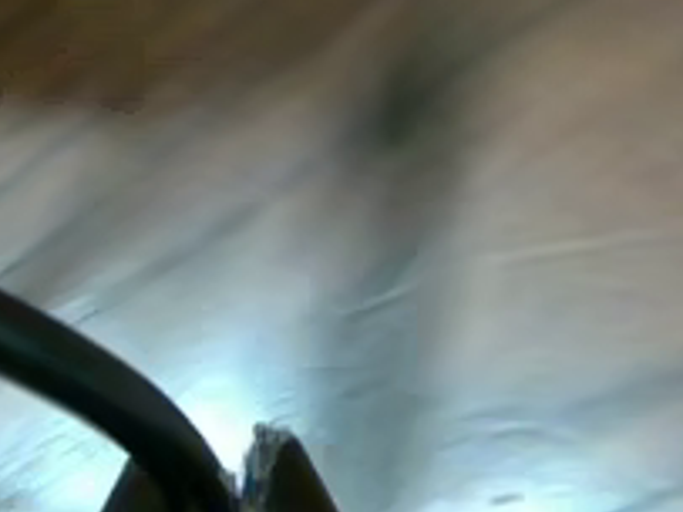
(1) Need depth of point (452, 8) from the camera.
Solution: Around 5.9 inches.
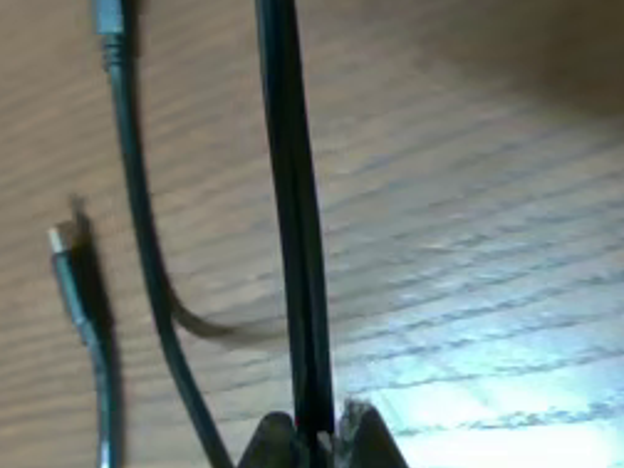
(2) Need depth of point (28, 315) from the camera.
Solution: Around 8.6 inches.
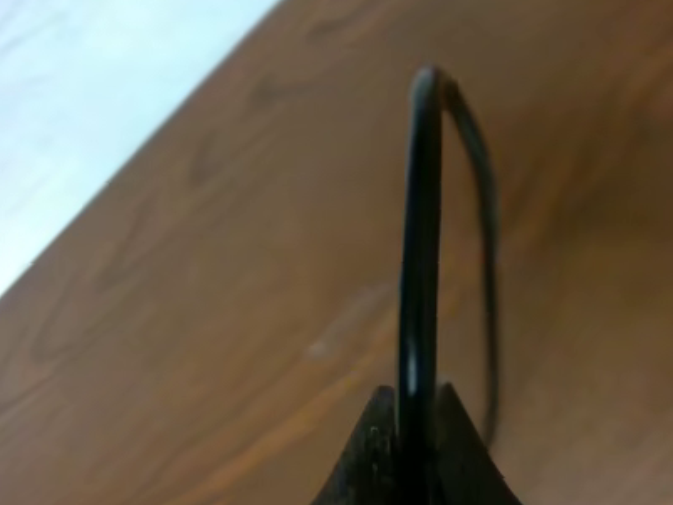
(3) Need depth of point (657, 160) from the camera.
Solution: Around 11.5 inches.
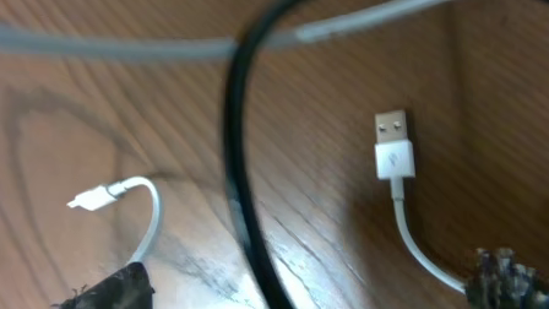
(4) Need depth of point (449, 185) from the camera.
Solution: Around 5.7 inches.
